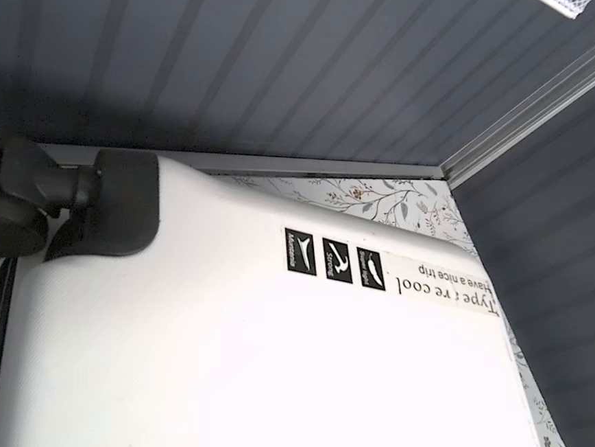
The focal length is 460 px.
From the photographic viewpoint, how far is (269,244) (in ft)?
0.88

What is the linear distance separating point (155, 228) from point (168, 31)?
241 millimetres

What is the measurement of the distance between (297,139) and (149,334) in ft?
1.50

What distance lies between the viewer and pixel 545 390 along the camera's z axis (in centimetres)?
76.5

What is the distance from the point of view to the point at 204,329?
22.3cm

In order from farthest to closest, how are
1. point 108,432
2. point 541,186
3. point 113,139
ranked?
point 541,186, point 113,139, point 108,432

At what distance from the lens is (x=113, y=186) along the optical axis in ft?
0.79

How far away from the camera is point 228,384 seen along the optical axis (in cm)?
21.7

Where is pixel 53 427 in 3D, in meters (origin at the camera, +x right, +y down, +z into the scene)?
(-0.092, 0.072, 0.173)

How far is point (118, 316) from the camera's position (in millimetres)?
204

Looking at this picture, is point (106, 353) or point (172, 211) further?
point (172, 211)

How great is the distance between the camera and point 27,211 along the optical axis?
0.24 metres

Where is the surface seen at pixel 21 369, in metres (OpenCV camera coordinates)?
(-0.107, 0.053, 0.179)

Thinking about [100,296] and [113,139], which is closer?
[100,296]

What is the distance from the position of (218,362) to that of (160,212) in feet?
0.25

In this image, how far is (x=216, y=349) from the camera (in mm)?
221

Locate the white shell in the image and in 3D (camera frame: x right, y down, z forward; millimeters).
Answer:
[256, 410], at (-20, 84, 217)

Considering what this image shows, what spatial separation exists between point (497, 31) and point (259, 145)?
321 mm
